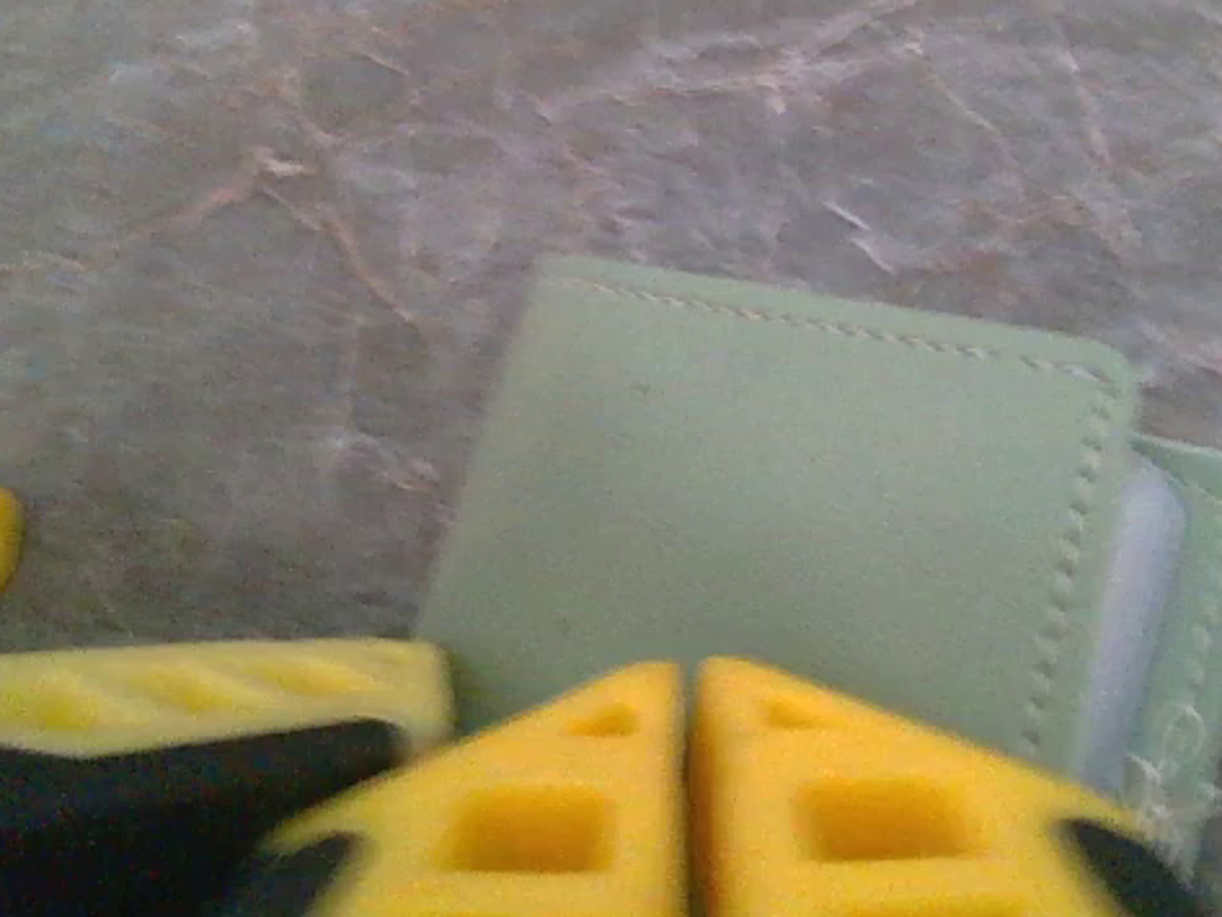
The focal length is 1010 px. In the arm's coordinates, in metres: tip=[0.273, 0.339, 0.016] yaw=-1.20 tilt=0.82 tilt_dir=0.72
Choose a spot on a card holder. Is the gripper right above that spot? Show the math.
Card holder: pixel (791, 499)
Where the gripper would land: (714, 712)
Error right in the picture ~ 0.008 m
Error up in the picture ~ 0.020 m
Picture right, in the arm's axes = (cos(yaw), sin(yaw)) = (cos(-1.20), sin(-1.20)) = (0.362, -0.932)
Picture up, in the arm's axes = (-sin(yaw), cos(yaw)) = (0.932, 0.362)
Move = error right * picture right + error up * picture up = 0.008 * (0.362, -0.932) + 0.020 * (0.932, 0.362) = (0.022, 0.000) m
New position = tip + move = (0.273, 0.339) + (0.022, 0.000) = (0.295, 0.339) m
Distance to move = sqrt(0.022**2 + 0.000**2) = 0.022 m
Lined up (within 0.02 m)? 0.022 >= 0.02, so no
